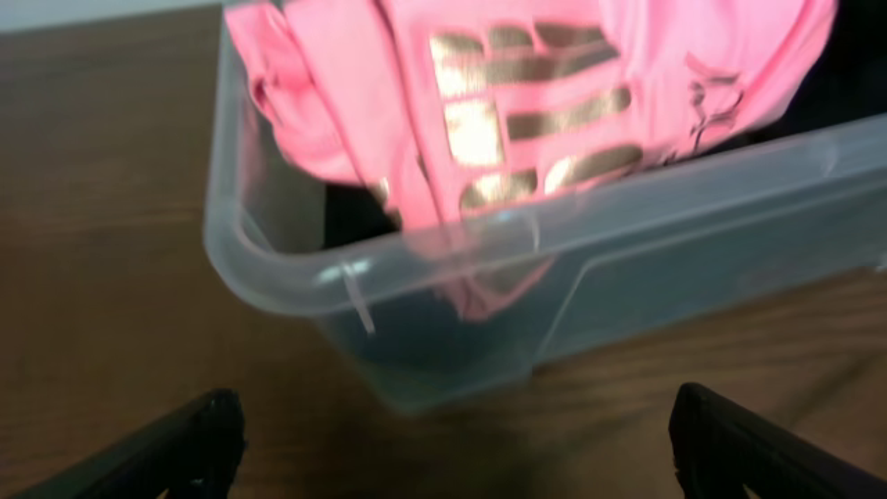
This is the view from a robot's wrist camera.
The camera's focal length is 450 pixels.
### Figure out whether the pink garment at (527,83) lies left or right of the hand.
right

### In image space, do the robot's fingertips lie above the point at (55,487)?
yes

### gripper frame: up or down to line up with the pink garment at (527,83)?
up

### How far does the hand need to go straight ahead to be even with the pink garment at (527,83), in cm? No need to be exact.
7

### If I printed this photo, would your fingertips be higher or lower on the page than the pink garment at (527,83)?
lower

